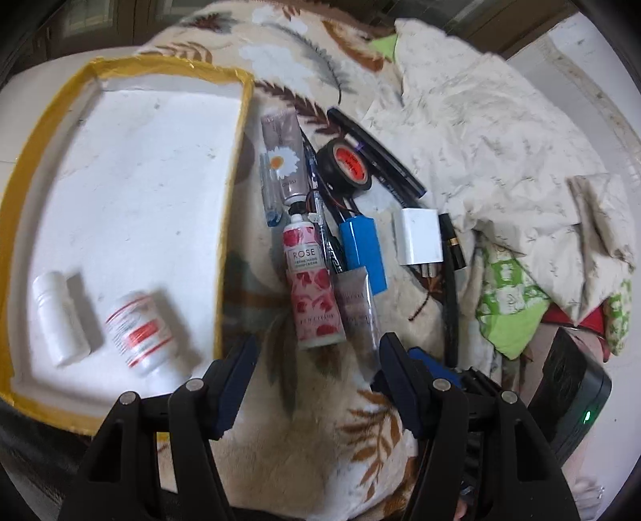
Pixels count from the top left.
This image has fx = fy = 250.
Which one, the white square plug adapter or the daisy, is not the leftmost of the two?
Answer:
The white square plug adapter
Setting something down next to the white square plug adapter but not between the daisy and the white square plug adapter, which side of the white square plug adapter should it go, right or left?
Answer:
Right
